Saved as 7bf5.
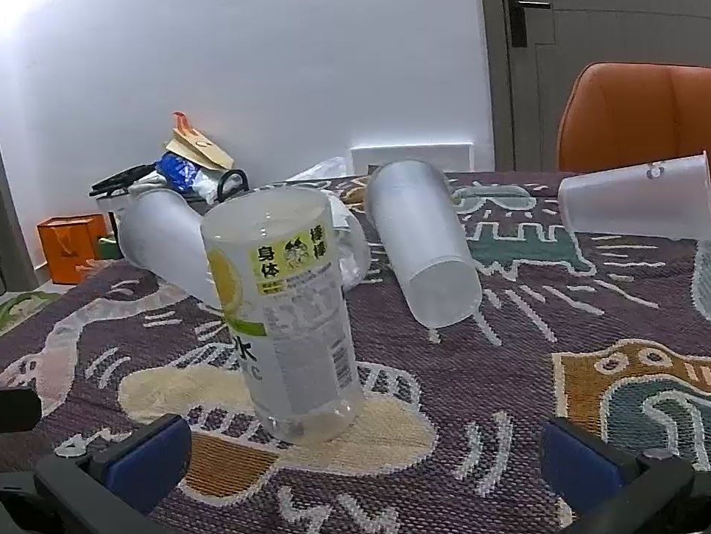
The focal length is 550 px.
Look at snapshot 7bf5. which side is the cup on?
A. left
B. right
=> B. right
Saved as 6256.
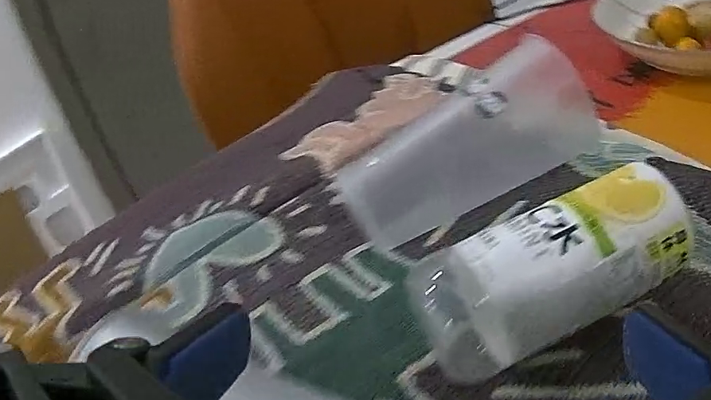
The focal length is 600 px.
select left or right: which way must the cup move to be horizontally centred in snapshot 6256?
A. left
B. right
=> A. left
